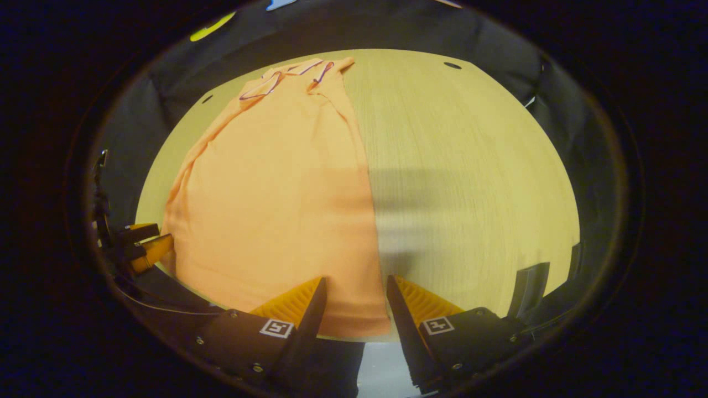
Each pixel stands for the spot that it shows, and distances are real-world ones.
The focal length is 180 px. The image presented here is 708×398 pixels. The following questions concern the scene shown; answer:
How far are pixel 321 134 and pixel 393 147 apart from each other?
9.3 centimetres

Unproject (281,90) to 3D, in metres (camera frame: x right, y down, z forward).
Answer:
(-0.156, -0.272, 0.281)

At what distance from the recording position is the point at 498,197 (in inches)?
6.23

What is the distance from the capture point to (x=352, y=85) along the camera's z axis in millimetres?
262

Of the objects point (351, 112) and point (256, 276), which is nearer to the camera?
point (256, 276)

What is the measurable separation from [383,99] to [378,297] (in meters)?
0.299

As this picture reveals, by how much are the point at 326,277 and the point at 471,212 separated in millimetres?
163

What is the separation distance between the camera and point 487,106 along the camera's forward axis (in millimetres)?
218

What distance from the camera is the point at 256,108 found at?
0.263 meters

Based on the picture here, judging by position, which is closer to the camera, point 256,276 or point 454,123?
point 256,276

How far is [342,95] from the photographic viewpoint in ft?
0.782

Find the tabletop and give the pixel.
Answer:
(452, 66)

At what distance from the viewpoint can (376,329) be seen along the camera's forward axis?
128 millimetres

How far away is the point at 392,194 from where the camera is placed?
17.5 cm

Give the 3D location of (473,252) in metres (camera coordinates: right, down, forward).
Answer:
(0.119, 0.056, 0.143)

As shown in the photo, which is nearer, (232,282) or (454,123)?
(232,282)

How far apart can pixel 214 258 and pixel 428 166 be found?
0.966 feet

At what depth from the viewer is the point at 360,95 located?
9.63 inches
